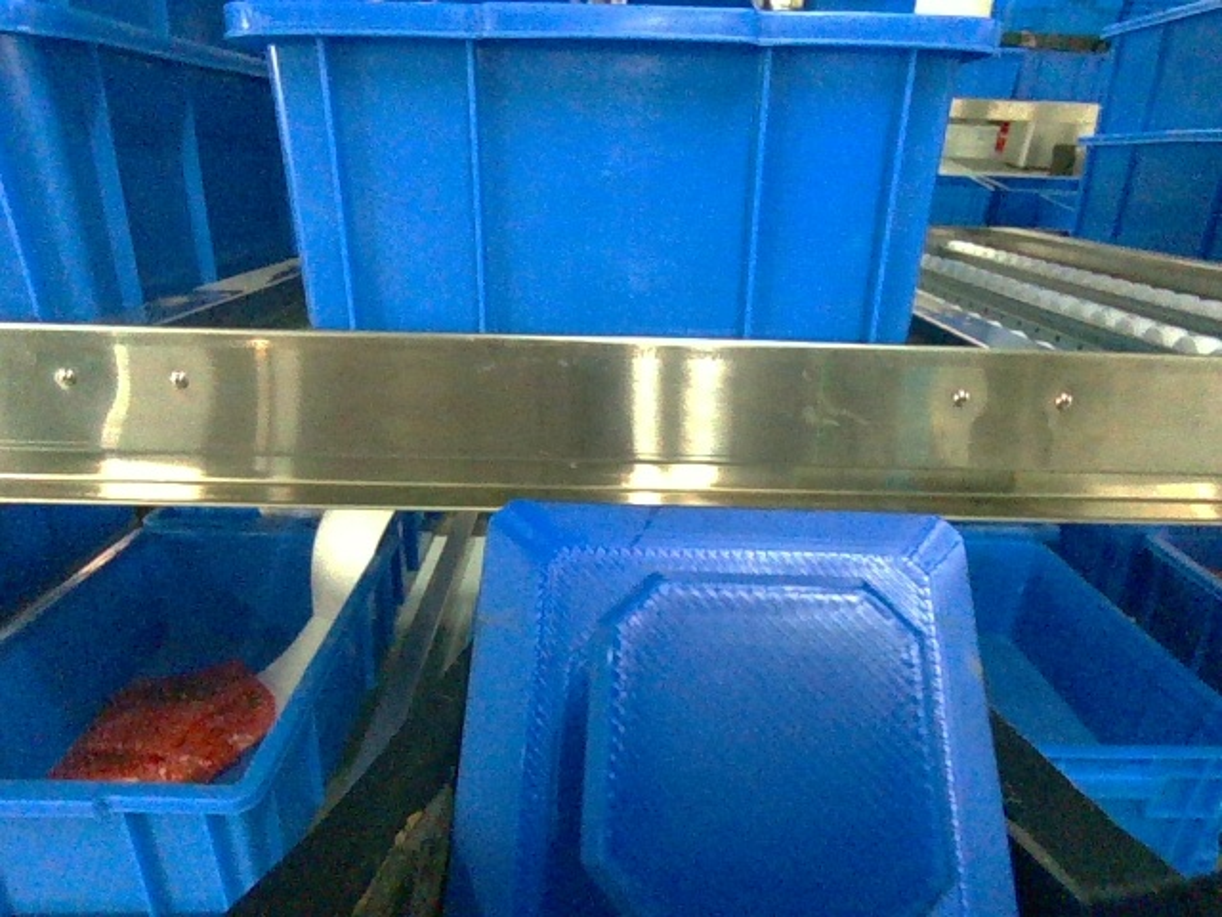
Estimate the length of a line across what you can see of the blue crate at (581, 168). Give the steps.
Actual size ≈ 30.0 cm
Opposite edges: (289, 162), (934, 177)
Size in pixels = √((934 - 289)² + (177 - 162)²) = 645 px
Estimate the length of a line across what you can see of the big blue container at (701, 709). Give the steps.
Actual size ≈ 4.4 cm
Opposite edges: (468, 709), (984, 709)
Size in pixels = 984 - 468 = 516 px
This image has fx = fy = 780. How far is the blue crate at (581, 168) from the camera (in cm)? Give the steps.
Depth = focal length · actual size / size in pixels = 780 · 30.0 / 645 = 36.3 cm
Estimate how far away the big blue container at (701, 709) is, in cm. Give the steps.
Depth = focal length · actual size / size in pixels = 780 · 4.4 / 516 = 6.7 cm
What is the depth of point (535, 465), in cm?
35.5
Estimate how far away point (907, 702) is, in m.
0.065
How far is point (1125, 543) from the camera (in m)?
1.109
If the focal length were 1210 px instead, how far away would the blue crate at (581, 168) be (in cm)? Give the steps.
Depth = focal length · actual size / size in pixels = 1210 · 30.0 / 645 = 56.3 cm
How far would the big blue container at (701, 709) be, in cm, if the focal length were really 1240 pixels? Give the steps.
Depth = focal length · actual size / size in pixels = 1240 · 4.4 / 516 = 10.6 cm
